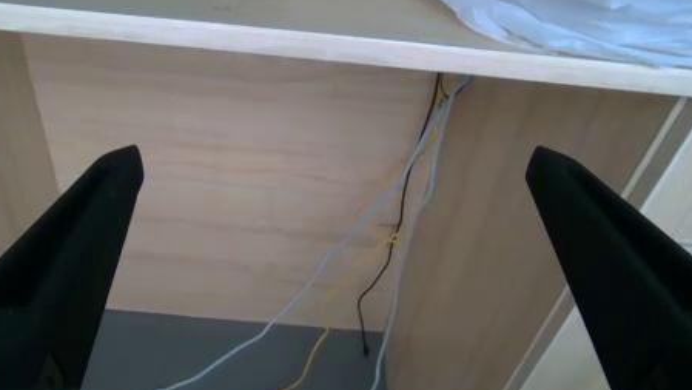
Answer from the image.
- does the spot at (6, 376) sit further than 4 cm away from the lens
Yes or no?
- yes
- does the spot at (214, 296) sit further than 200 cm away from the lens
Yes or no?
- no
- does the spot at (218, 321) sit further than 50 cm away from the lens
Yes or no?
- yes
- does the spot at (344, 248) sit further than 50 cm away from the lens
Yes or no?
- yes
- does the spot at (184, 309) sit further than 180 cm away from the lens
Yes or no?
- no
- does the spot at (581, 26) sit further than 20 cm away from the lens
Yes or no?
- yes
